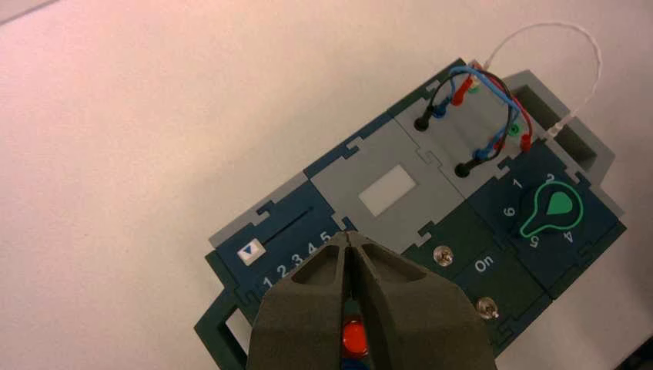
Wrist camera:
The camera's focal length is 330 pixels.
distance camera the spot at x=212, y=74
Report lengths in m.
0.412

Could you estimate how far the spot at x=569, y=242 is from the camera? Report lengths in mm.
286

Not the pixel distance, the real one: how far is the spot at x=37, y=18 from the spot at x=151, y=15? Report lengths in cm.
14.4

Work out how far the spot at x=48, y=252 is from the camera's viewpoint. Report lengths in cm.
35.3

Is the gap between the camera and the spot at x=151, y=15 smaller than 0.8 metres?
yes

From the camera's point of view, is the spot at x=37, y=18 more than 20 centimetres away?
yes

